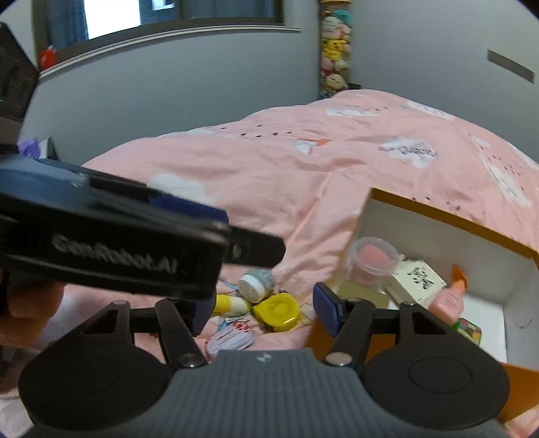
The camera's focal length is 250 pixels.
If a printed copy of the photo were rotated by 180 degrees twice, where would the green tin at (468, 330) be, right or left?
Right
In the horizontal range covered by the orange cap at (460, 277) and the flat printed pouch at (231, 340), is the flat printed pouch at (231, 340) at the left or right end?
Left
